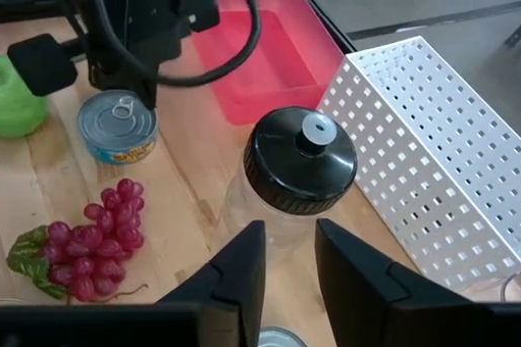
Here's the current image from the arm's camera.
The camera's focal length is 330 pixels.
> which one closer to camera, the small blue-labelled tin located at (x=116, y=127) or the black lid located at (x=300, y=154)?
The black lid is closer.
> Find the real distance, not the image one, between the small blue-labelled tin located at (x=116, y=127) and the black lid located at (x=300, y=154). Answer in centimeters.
Roughly 26 centimeters in a straight line.
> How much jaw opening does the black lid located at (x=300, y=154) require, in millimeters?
Around 64 millimeters across.
